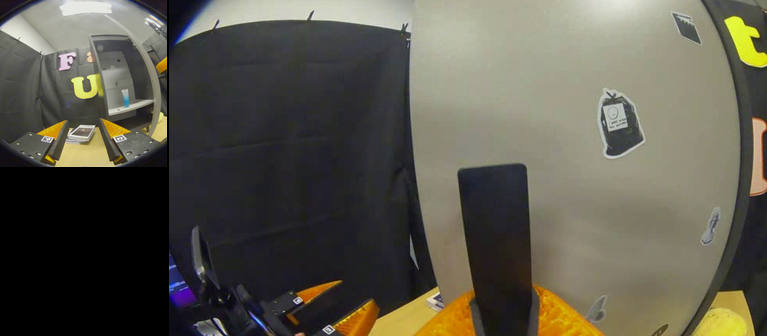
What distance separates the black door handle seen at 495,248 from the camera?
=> I'd estimate 4.2 inches.
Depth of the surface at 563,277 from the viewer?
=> Roughly 5.5 inches from the viewpoint.
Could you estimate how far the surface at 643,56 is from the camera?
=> Its depth is about 4.9 inches.
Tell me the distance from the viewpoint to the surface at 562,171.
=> Somewhere near 5.3 inches.
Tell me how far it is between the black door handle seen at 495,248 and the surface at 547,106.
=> Somewhere around 3.6 inches.
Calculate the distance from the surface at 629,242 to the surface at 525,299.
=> Straight line: 3.3 inches.
